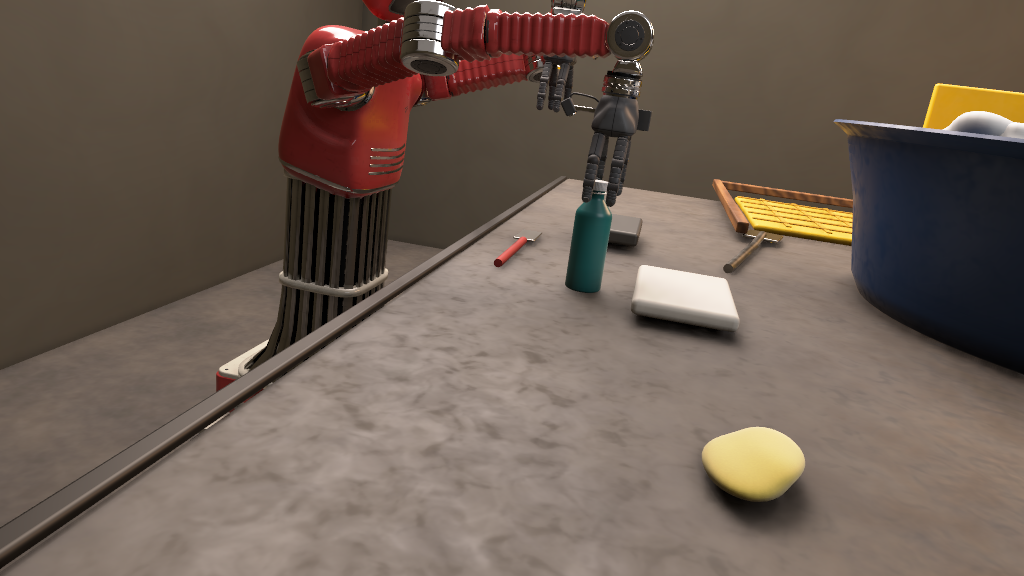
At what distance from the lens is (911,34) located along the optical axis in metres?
3.464

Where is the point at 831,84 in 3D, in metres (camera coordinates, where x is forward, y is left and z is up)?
(3.600, -1.678, 1.069)

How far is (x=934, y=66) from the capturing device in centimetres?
347.7

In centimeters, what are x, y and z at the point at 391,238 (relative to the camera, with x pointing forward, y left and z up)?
(437.1, 76.9, 31.6)

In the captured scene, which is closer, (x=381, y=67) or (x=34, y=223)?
(x=381, y=67)

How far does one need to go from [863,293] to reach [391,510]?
3.636 ft

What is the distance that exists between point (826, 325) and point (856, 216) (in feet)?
1.012

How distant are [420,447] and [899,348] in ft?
2.656

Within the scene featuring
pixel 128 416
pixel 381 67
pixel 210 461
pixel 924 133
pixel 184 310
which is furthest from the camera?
pixel 184 310

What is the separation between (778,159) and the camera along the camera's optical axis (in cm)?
374.8

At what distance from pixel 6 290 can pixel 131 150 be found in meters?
0.661

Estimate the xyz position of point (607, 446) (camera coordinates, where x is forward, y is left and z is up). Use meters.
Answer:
(0.640, -0.089, -0.148)

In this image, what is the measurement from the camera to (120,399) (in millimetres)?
2040

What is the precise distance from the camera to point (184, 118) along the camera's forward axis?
272.7 cm

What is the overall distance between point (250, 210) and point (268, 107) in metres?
0.500

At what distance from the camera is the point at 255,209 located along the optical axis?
131.00 inches

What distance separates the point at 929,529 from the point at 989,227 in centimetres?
59.0

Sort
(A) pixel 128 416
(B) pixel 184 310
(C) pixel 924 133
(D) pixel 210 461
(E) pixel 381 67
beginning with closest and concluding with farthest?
(D) pixel 210 461
(C) pixel 924 133
(E) pixel 381 67
(A) pixel 128 416
(B) pixel 184 310

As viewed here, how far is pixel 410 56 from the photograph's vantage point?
43.25 inches

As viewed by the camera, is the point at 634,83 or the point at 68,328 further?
the point at 68,328

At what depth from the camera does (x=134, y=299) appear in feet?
8.644

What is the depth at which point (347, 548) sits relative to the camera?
18.15 inches

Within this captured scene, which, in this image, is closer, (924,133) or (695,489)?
(695,489)
